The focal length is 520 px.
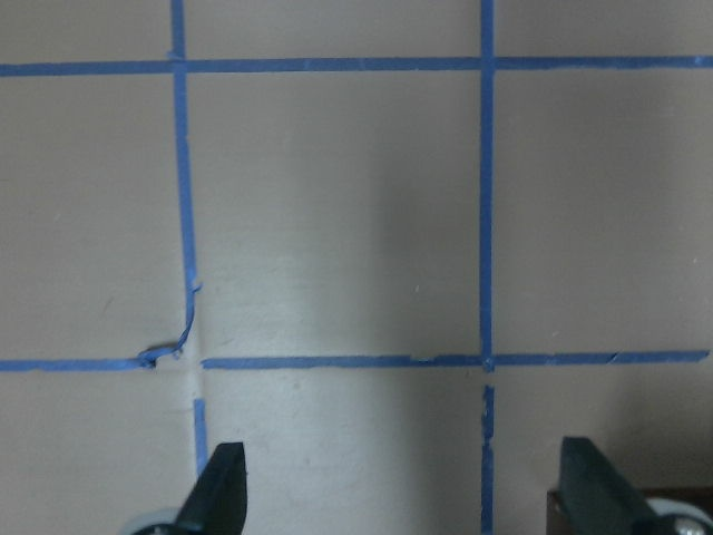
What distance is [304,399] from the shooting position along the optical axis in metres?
0.43

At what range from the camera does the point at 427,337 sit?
42.5 centimetres

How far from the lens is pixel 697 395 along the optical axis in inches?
16.90

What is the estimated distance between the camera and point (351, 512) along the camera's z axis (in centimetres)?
43.9

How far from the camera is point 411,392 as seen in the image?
0.43 m

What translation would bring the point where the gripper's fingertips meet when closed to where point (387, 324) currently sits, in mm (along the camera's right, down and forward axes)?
(10, -12, 263)

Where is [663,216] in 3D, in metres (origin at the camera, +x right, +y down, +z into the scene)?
(0.245, -0.043, 0.416)

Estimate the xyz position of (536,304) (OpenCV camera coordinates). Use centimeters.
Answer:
(14.5, 2.9, 42.2)

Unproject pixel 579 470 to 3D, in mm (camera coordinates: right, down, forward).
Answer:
(57, 52, 133)

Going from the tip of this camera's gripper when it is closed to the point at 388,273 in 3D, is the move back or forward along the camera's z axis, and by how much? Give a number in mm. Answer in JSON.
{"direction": "forward", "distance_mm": 259}

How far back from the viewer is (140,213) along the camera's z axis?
414mm

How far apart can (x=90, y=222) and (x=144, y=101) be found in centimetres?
10.5

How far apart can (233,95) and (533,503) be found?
417mm

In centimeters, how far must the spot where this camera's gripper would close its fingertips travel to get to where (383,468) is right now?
29.6

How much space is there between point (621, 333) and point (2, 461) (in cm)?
52.8

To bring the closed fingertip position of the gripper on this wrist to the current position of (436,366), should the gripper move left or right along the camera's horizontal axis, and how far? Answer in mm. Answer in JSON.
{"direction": "right", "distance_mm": 51}

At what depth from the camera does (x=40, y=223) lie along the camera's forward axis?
16.33 inches

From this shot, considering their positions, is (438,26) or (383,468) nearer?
(438,26)

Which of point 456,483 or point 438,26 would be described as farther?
point 456,483

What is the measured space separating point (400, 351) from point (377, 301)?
0.151ft

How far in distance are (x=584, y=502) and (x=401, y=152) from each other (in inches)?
12.58

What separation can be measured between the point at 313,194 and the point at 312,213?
0.050 ft

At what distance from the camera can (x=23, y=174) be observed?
16.17 inches

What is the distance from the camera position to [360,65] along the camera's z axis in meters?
0.40
